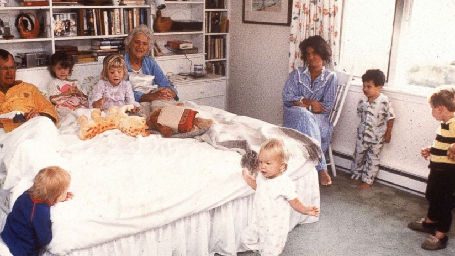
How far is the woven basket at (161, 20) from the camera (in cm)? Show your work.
Endpoints: (160, 10), (160, 32)
True size ≈ 22.3 cm
Apparent size = 32 - 10 = 22 px
Focal length ≈ 480 px
Depth = focal length · true size / apparent size = 480 · 22.3 / 22 = 486.5 cm
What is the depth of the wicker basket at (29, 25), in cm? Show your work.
Endpoints: (27, 12), (27, 38)
True size ≈ 21.8 cm
Apparent size = 38 - 12 = 26 px
Depth = focal length · true size / apparent size = 480 · 21.8 / 26 = 402.5 cm
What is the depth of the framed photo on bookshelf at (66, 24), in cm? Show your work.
Endpoints: (53, 24), (77, 24)
True size ≈ 20.7 cm
Apparent size = 77 - 53 = 24 px
Depth = focal length · true size / apparent size = 480 · 20.7 / 24 = 414.0 cm
